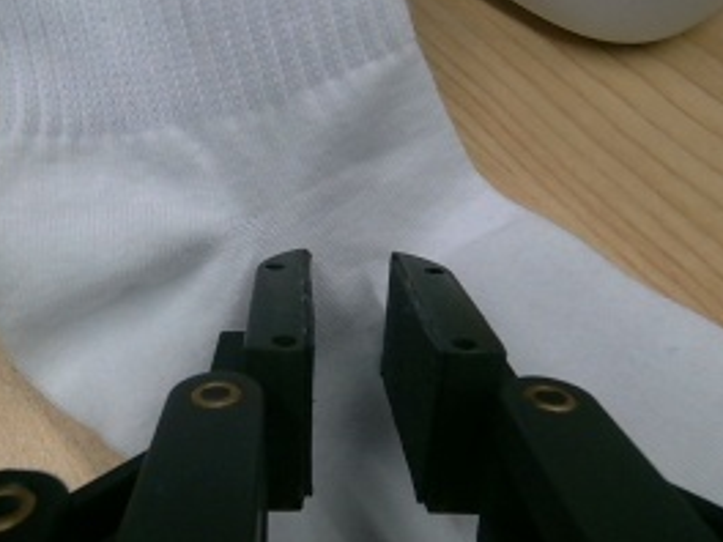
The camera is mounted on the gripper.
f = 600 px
I'm trying to figure out if the surface at (699, 255) or the surface at (31, 316) is closer to the camera. Which? Answer: The surface at (31, 316)
How far away does the surface at (349, 370) sit from the point where this was shot (m)? Answer: 0.097 m
Q: distance between the surface at (699, 255) and the surface at (349, 370) (m)? Answer: 0.083 m
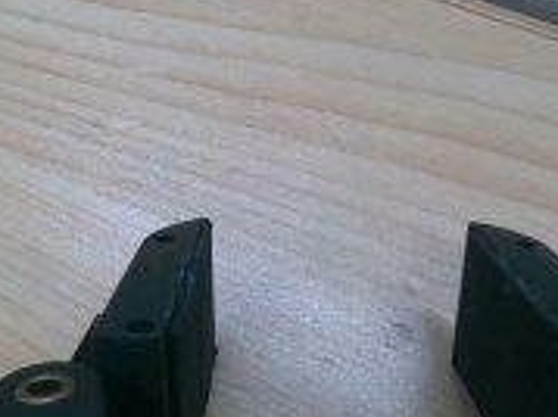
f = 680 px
I'm trying to figure out if the surface at (428, 374) or the surface at (57, 63) is closer to the camera. Which? Answer: The surface at (428, 374)
How far away does the surface at (201, 169) sit from the point where this was shot (m)? Answer: 0.132 m
Q: distance between the surface at (250, 188) and the surface at (154, 216) (m)? Answer: 0.019 m
